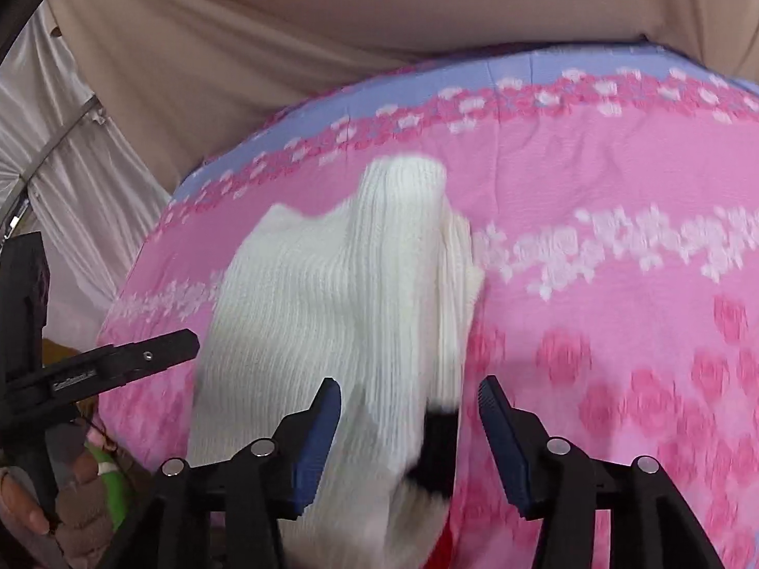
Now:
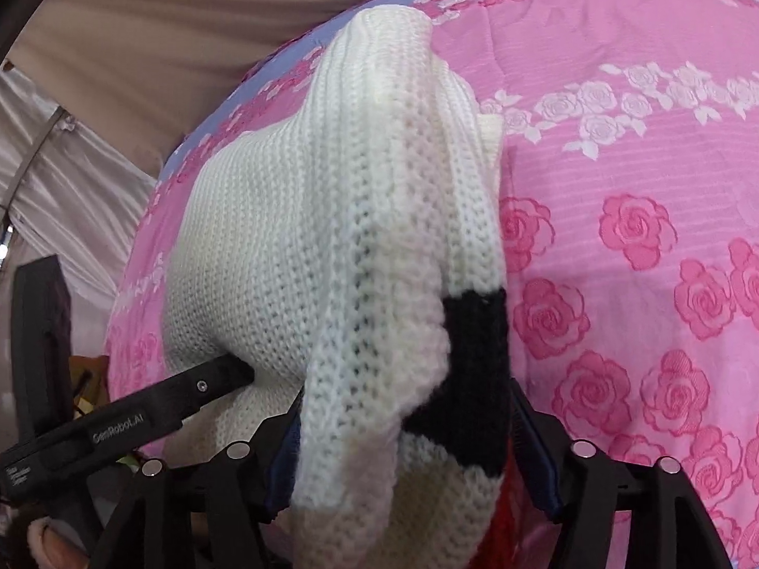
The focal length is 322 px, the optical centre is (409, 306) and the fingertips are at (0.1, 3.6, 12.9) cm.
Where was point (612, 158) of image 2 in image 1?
[561, 301]
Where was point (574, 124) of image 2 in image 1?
[539, 268]
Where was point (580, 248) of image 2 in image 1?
[520, 369]
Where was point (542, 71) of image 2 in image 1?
[527, 211]
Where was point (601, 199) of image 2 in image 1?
[543, 335]
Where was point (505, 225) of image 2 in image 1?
[472, 346]
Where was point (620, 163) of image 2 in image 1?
[566, 306]
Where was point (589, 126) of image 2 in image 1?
[550, 271]
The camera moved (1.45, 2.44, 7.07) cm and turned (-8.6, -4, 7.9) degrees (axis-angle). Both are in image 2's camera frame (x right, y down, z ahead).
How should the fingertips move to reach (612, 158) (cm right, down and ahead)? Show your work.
Match in image 1: (561, 301)
Lens distortion: too large to triangulate
Depth ≈ 12.1 cm
Right of the camera ≈ 10.0 cm
Down from the camera ≈ -7.3 cm
From the fingertips = (right, down, depth) - fingertips = (10.0, -7.3, 12.1) - (0.1, 3.6, 12.9) = (9.9, -10.9, -0.8) cm
Would the fingertips close on that exact spot? no
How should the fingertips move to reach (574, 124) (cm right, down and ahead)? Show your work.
Match in image 1: (539, 268)
Lens distortion: too large to triangulate
Depth ≈ 13.5 cm
Right of the camera ≈ 8.9 cm
Down from the camera ≈ -9.8 cm
From the fingertips = (right, down, depth) - fingertips = (8.9, -9.8, 13.5) - (0.1, 3.6, 12.9) = (8.8, -13.4, 0.6) cm
Would the fingertips close on that exact spot? no
